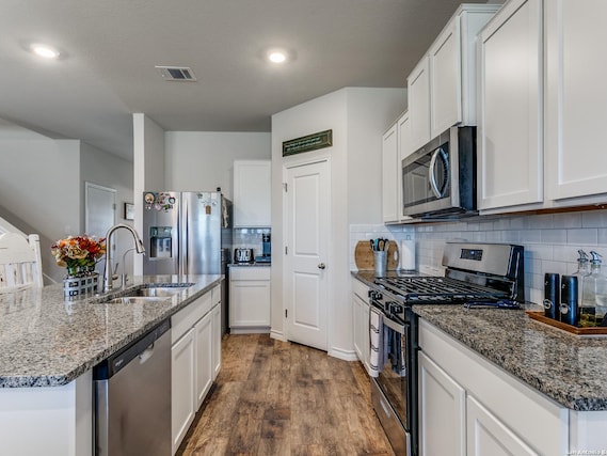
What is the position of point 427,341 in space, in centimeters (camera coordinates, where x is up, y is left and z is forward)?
(-49, -54, 156)

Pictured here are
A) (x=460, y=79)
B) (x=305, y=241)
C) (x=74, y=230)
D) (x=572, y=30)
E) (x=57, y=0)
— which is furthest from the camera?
(x=74, y=230)

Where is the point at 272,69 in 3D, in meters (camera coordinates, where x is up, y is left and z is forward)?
(1.34, 0.26, 3.08)

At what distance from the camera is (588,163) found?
3.34ft

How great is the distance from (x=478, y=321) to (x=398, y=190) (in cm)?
171

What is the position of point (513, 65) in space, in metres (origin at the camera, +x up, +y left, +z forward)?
(0.62, -0.81, 1.36)

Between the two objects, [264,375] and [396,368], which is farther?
[264,375]

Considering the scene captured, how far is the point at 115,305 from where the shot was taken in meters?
1.76

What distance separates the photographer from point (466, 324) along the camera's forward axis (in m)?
1.32

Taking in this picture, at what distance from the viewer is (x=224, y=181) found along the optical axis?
4.99m

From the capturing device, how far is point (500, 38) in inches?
57.0

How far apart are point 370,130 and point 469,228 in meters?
1.53

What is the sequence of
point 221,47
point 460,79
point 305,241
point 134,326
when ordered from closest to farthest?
point 134,326
point 460,79
point 221,47
point 305,241

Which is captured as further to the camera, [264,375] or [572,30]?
[264,375]

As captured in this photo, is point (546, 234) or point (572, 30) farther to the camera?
point (546, 234)

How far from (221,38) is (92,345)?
2237mm

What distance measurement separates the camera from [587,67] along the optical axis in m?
1.01

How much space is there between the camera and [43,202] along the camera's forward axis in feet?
18.7

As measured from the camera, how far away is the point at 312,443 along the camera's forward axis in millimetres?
2078

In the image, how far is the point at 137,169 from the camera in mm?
4249

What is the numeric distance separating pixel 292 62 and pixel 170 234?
2.34 metres

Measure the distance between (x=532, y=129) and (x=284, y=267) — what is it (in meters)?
3.06

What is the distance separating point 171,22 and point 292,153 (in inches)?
70.1
